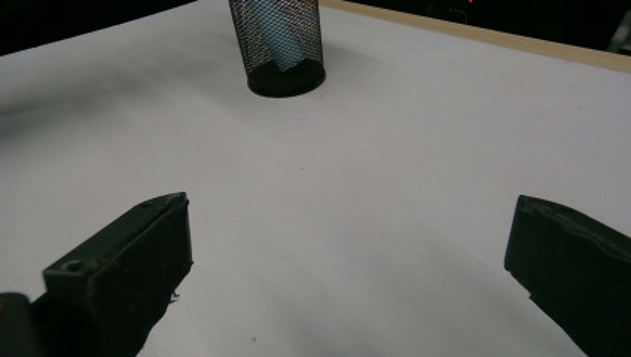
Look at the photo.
### Check whether the distance from the camera to the cup at pixel column 279, row 45 is below 27 inches.
Yep

### I'm wondering how far pixel column 599, row 161 is from the cup at pixel column 279, row 45. I need it in inches. Round it.
10 inches

### Taking depth into account, what's the distance between pixel column 378, row 94 and pixel column 548, row 159 in inches? Round it.
6 inches

### Given pixel column 548, row 159 and pixel column 155, row 119, return the one closer to the camera.
Pixel column 548, row 159

### Depth reading at pixel column 378, row 94 in inches? Round it.
12 inches

